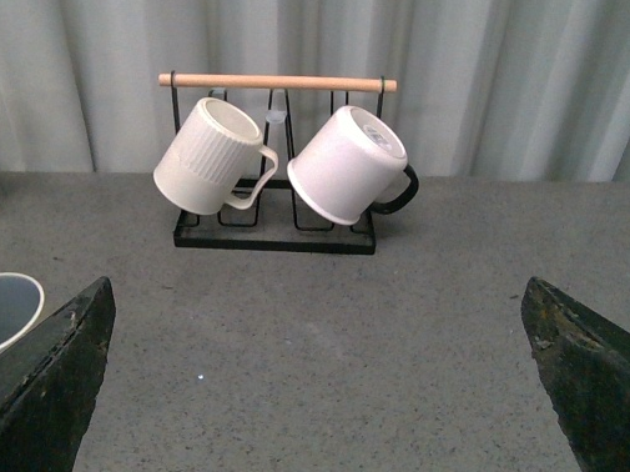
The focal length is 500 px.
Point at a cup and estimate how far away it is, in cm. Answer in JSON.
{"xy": [218, 141], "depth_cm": 47.2}
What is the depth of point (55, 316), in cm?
8.3
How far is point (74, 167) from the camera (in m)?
0.710
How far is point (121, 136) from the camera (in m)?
0.691
